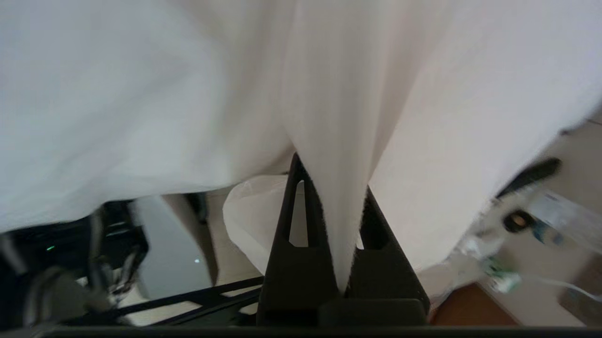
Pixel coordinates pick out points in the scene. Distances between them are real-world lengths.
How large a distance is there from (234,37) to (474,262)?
2.704ft

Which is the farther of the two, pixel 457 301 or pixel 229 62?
pixel 457 301

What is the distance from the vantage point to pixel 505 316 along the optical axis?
30.39 inches

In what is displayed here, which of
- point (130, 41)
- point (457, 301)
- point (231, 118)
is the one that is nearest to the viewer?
point (130, 41)

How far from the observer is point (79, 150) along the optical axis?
18.9 centimetres

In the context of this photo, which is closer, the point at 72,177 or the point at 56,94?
the point at 56,94

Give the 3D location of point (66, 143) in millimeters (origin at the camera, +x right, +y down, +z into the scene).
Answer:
(-142, -16, 180)

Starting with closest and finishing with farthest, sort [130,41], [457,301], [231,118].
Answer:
[130,41] → [231,118] → [457,301]

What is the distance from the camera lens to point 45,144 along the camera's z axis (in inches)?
6.84

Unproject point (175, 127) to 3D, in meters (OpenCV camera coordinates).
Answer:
(-0.080, -0.027, 0.190)

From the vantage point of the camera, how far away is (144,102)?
0.180 m

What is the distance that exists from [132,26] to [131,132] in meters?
0.066

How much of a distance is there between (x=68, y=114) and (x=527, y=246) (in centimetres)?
87.6

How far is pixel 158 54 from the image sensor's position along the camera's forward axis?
0.164 metres

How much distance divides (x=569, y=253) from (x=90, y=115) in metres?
0.847

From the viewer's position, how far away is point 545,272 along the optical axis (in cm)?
67.8

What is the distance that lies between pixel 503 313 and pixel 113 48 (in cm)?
97.9

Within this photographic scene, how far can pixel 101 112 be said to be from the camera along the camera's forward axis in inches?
6.87

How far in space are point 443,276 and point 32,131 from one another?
0.811 meters

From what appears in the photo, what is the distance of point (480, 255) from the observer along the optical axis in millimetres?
758

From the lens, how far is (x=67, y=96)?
0.160m

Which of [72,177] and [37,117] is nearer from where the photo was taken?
[37,117]

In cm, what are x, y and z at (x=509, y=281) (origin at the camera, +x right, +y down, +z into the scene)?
(52.0, 28.2, 75.1)
